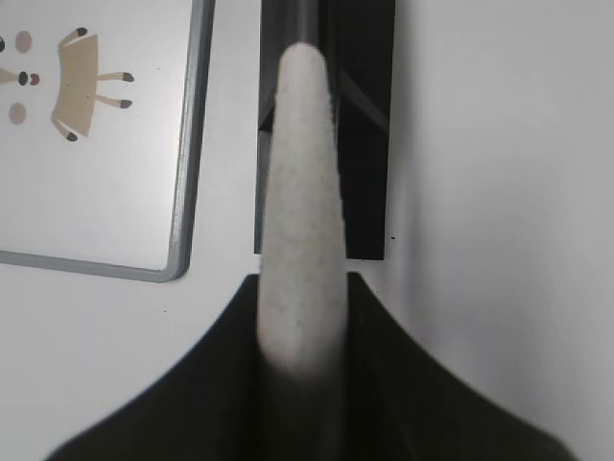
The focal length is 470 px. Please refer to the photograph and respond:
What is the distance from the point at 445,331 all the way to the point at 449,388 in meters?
0.23

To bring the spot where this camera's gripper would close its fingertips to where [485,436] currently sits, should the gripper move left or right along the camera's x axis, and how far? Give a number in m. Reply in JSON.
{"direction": "right", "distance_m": 0.023}

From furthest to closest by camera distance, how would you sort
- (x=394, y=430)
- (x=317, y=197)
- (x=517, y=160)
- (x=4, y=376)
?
(x=4, y=376) > (x=517, y=160) > (x=317, y=197) > (x=394, y=430)

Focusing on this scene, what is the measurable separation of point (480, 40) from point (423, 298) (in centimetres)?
15.3

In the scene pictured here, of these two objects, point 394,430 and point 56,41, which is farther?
point 56,41

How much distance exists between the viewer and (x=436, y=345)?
0.935 ft

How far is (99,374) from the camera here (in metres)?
0.30

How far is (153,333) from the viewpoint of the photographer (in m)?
0.30

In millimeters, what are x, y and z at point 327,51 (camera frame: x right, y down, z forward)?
(6, -53, 156)

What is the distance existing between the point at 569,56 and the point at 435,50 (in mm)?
75

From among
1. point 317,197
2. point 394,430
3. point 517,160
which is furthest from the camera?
point 517,160

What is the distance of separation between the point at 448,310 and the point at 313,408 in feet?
0.72

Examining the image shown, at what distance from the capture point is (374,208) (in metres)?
0.28

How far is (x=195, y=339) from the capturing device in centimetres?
29.5

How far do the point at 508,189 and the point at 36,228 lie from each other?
0.29 metres

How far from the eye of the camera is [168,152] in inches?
11.13

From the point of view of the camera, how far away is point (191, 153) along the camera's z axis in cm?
28.3

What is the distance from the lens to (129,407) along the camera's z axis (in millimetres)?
67

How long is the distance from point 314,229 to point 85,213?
9.49 inches

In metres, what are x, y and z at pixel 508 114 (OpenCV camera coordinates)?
(0.115, -0.056, 0.273)

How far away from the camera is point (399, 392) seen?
7.0 centimetres

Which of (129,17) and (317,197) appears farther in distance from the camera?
(129,17)

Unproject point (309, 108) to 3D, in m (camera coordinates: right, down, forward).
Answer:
(0.000, -0.023, 0.103)

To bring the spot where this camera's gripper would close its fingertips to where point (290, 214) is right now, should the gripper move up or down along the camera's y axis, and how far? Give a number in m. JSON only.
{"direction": "up", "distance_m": 0.025}

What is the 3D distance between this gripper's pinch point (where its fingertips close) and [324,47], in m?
0.09

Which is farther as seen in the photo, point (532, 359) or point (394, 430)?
point (532, 359)

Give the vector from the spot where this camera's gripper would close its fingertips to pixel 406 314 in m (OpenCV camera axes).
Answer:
(0.060, 0.036, 0.164)
